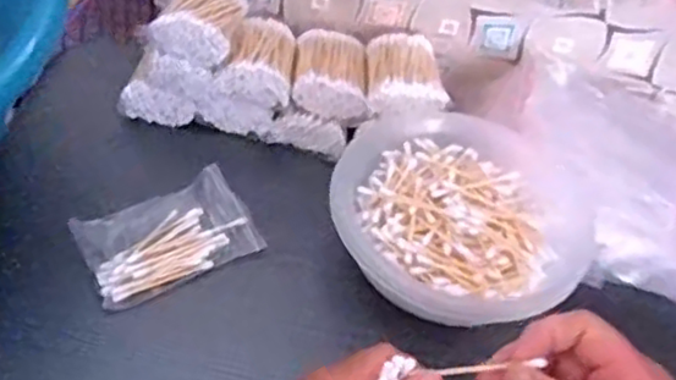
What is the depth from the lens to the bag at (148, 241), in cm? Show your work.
Edge pixels: (89, 269), (244, 204)
True size parallel to the image plane ~ 11.8 cm
Size in the image = sqrt((244 - 89)**2 + (269 - 204)**2) = 168 px
Focal length ~ 770 px
Depth = focal length * true size / size in the image = 770 * 11.8 / 168 = 54.1 cm
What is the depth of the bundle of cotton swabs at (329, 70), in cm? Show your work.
Edge pixels: (331, 30), (331, 119)
True size parallel to the image plane ~ 7.2 cm
Size in the image = 119 - 30 = 89 px
Depth = focal length * true size / size in the image = 770 * 7.2 / 89 = 62.3 cm
